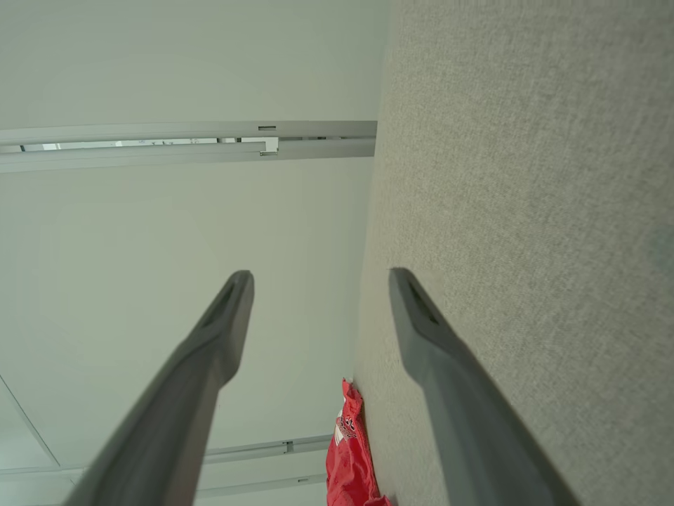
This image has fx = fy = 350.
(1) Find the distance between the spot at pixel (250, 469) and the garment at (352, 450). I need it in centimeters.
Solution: approximately 84.7 centimeters
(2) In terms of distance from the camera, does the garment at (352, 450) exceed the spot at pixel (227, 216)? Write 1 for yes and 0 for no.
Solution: 0
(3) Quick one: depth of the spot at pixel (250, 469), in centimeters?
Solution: approximately 113.4 centimeters
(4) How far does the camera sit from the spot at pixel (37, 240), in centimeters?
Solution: approximately 66.7 centimeters
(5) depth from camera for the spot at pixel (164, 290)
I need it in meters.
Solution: approximately 0.791 meters
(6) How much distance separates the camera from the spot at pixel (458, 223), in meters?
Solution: approximately 0.215 meters
